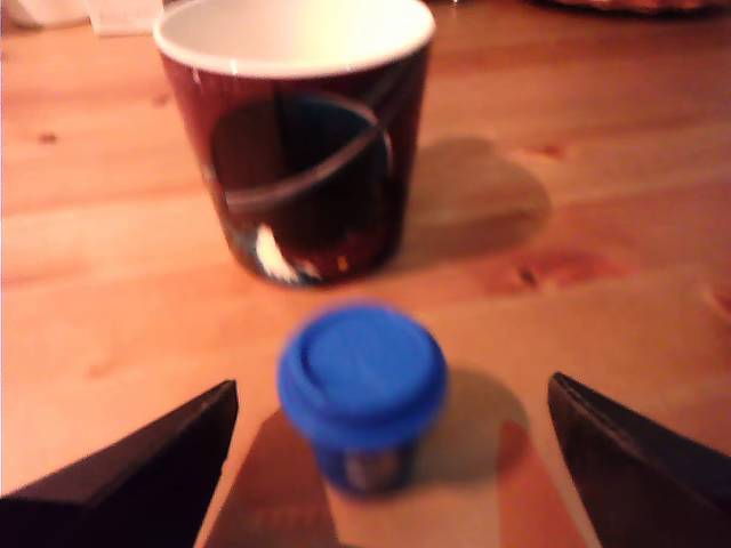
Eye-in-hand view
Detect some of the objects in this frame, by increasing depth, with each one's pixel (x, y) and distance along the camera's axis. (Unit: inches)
1. blue bottle: [362, 384], 4.0 in
2. dark red cup: [300, 118], 5.3 in
3. white object: [250, 38], 7.4 in

